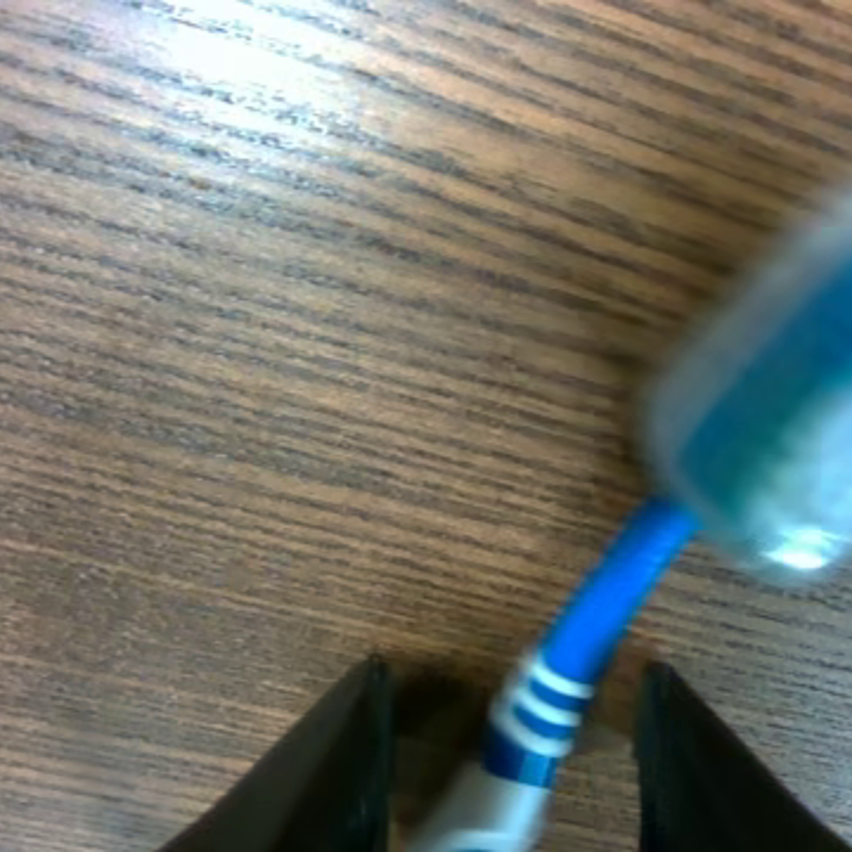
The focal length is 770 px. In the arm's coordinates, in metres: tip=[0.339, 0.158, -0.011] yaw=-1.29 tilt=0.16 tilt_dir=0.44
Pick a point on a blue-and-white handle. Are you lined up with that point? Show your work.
Blue-and-white handle: at (488, 815)
Going straight down, the gripper lands at: (511, 699)
Offset right in the image ~ -0.003 m
Offset up in the image ~ -0.017 m
Image right, in the arm's axes = (cos(yaw), sin(yaw)) = (cos(-1.29), sin(-1.29)) = (0.277, -0.961)
Image up, in the arm's axes = (-sin(yaw), cos(yaw)) = (0.961, 0.277)
Move = offset right * image right + offset up * image up = -0.003 * (0.277, -0.961) + (-0.017) * (0.961, 0.277) = (-0.017, -0.002) m
Target = tip + move = (0.339, 0.158) + (-0.017, -0.002) = (0.322, 0.156) m
Length of the move = sqrt((-0.017)**2 + (-0.002)**2) = 0.017 m
Lined up (within 0.02 m)? 0.017 < 0.02, so yes
